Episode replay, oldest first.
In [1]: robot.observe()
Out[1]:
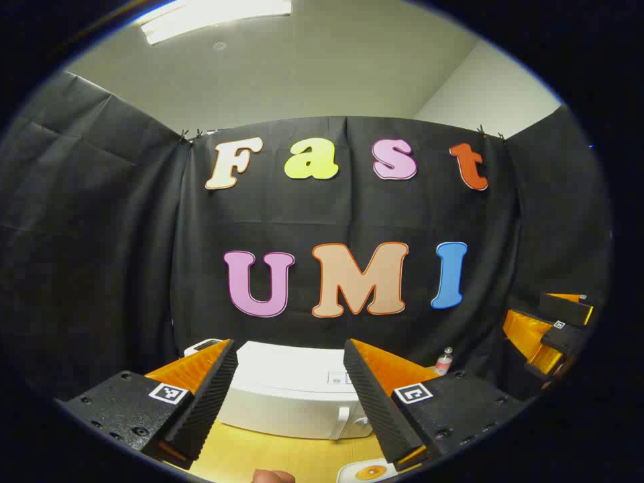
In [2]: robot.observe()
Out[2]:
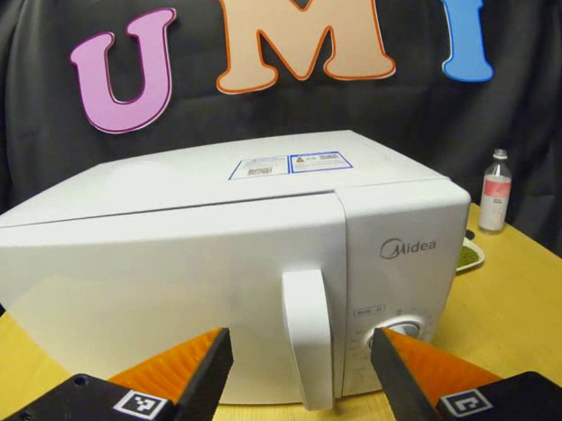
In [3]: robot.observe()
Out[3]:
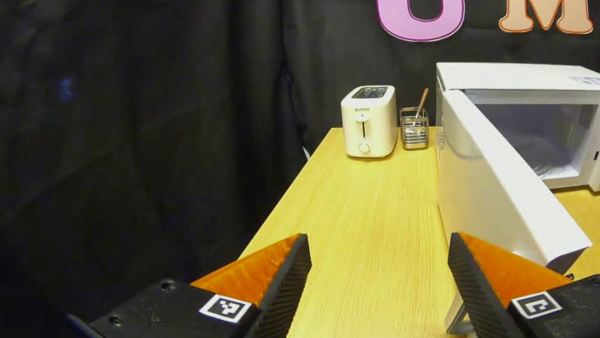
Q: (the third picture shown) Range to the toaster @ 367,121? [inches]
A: 24.1
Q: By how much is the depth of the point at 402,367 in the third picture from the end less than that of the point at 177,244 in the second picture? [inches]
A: 1.6
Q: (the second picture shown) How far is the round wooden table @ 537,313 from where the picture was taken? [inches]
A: 10.2
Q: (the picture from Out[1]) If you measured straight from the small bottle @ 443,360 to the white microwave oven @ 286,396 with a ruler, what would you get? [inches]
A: 22.3
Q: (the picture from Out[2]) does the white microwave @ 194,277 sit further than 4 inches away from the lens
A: Yes.
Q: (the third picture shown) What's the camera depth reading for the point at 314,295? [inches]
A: 13.9
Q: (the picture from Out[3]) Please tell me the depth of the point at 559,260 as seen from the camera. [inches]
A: 3.4
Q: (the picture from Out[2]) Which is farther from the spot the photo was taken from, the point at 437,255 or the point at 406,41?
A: point at 406,41
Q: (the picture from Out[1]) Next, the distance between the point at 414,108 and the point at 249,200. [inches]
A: 61.3
